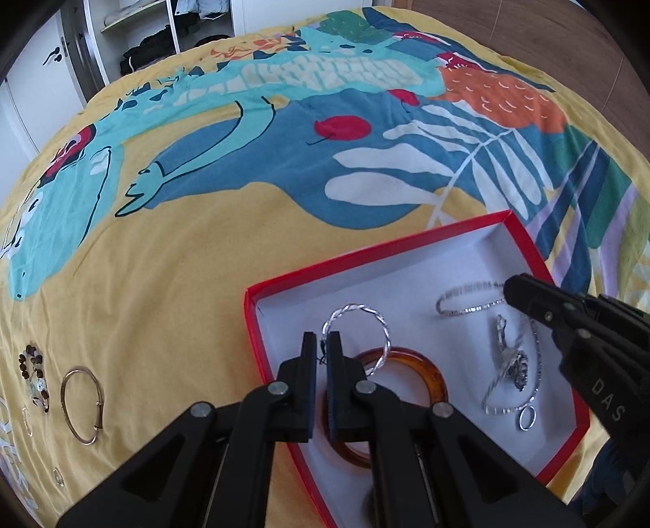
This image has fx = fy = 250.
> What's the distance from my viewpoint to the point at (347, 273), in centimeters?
14.1 cm.
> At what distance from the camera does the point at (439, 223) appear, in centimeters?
18.5 cm.
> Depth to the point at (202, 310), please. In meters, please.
0.149 m.
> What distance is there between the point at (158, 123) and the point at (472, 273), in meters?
0.430 m.
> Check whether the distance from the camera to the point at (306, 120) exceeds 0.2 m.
Yes.
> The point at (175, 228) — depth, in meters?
0.175 m.
